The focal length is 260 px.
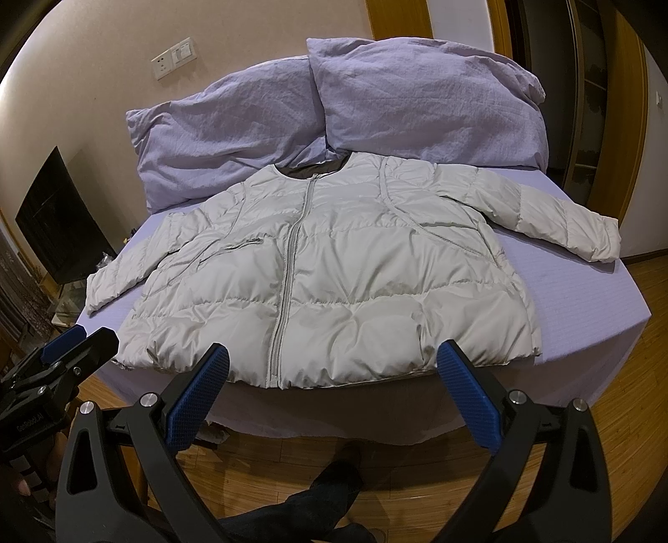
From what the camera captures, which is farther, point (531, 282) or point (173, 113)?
point (173, 113)

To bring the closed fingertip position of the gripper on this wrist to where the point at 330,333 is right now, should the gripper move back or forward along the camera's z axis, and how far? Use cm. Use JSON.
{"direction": "forward", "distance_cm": 10.6}

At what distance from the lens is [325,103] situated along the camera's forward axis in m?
0.538

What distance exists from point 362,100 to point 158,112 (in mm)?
591

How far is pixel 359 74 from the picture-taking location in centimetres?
45.4

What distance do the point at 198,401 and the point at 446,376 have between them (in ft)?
0.340

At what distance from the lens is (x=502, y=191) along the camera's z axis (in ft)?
1.175

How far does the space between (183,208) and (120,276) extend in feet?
0.969

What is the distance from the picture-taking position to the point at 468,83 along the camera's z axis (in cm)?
40.7

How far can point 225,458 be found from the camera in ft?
2.647

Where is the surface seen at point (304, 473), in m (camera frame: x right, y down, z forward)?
(-0.109, 0.758, 0.735)

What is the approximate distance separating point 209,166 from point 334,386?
653 millimetres

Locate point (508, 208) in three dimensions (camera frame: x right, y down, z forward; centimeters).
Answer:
(27.2, -9.6, 32.4)

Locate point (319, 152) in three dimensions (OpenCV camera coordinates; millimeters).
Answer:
(-35, -301, 608)

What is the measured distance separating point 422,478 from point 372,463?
195 millimetres

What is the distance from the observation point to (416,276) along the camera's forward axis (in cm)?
27.3

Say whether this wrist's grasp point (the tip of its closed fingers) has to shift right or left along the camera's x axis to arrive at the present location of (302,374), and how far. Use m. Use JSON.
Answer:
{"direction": "left", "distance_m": 0.029}

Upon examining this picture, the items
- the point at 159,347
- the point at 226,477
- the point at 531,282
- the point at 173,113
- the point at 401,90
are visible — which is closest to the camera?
the point at 159,347

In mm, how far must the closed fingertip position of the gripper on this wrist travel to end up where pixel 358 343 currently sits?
95

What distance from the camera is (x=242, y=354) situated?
229 millimetres

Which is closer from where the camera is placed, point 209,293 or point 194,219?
point 209,293

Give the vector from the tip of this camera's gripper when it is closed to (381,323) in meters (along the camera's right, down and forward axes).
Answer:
(0.043, 0.011, 0.097)

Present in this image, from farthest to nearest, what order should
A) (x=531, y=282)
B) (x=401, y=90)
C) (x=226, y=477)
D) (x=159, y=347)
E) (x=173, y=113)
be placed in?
1. (x=226, y=477)
2. (x=173, y=113)
3. (x=401, y=90)
4. (x=531, y=282)
5. (x=159, y=347)

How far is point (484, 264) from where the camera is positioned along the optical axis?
265mm

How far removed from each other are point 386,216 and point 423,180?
6.48 inches

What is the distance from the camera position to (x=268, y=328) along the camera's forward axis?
0.258 metres
